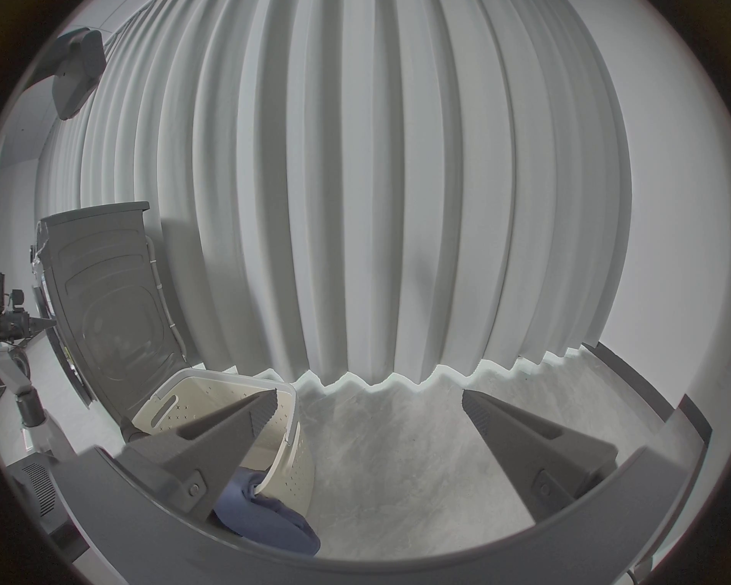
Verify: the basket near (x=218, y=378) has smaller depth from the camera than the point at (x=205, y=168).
yes

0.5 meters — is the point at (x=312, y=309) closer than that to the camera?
no

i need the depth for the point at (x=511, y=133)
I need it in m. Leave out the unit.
0.456

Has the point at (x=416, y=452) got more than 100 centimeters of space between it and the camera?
no

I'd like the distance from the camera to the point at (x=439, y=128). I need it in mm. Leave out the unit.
471

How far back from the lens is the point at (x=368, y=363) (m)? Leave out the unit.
0.774

